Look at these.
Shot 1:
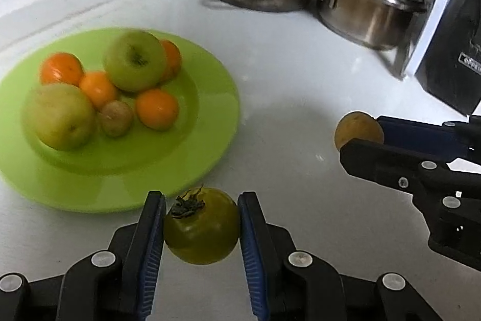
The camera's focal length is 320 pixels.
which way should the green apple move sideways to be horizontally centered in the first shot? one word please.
right
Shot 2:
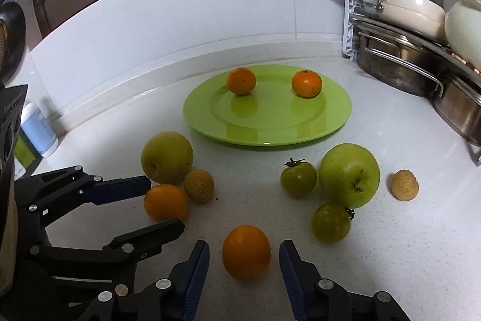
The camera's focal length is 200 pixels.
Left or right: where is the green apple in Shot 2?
right
